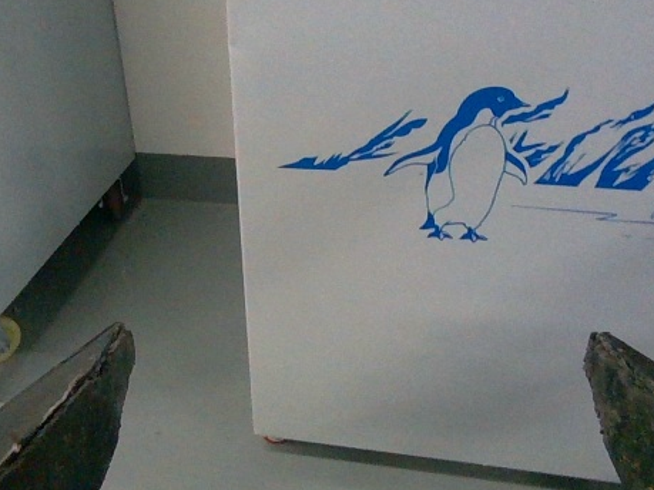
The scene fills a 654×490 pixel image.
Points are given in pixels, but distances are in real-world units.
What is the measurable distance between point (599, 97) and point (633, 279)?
154mm

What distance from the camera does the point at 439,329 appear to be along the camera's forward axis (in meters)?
0.501

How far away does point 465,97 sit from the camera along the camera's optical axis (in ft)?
1.281

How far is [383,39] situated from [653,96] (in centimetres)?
18.1

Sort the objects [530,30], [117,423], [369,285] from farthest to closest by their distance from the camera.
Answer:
[369,285] → [530,30] → [117,423]

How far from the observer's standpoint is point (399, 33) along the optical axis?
0.374 meters

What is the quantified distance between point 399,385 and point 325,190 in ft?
0.713

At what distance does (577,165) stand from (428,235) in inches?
4.67

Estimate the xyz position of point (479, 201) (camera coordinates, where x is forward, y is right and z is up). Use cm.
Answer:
(43.0, 11.4, 3.3)

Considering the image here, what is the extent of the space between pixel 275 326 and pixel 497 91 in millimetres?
281

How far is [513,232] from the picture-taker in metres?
0.440

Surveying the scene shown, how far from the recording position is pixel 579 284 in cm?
45.6

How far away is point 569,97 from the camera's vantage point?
0.382 m

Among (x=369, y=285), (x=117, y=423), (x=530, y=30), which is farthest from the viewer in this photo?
(x=369, y=285)

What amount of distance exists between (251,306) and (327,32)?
0.254 metres

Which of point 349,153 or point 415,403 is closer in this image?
point 349,153

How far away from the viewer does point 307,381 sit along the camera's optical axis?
565 millimetres

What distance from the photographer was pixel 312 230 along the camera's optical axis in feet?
1.519

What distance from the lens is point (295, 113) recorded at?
16.22 inches

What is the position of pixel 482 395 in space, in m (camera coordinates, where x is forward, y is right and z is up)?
(0.540, 0.145, -0.141)

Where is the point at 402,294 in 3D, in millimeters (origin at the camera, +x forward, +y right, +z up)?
(485, 64, -41)

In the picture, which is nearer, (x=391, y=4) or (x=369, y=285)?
(x=391, y=4)
